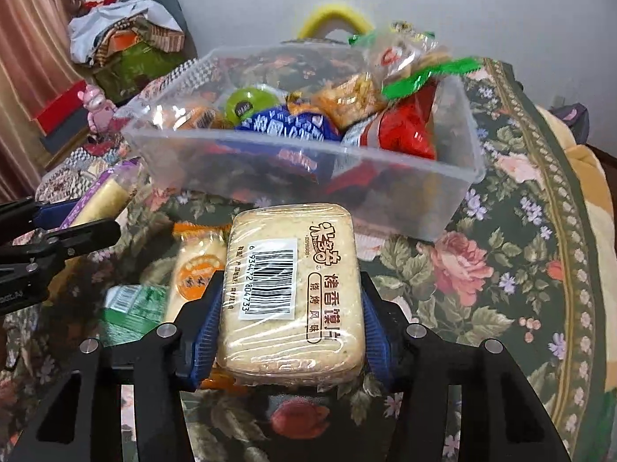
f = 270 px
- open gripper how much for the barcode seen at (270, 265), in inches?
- 0.8in
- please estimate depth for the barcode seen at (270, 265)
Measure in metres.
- 0.106m
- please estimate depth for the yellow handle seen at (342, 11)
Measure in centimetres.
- 102.4cm
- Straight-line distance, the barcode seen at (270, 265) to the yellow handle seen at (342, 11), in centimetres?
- 136.5cm
